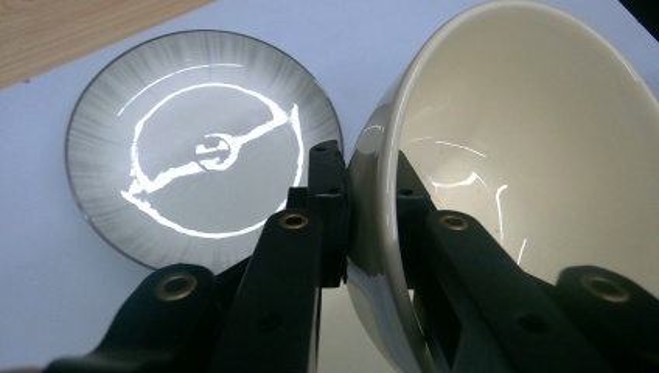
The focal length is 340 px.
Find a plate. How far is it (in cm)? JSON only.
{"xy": [198, 140], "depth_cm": 25.6}
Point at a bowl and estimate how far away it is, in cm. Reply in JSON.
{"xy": [498, 156], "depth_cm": 17.2}
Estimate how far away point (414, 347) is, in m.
0.07
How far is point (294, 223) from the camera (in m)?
0.08
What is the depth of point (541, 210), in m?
0.17
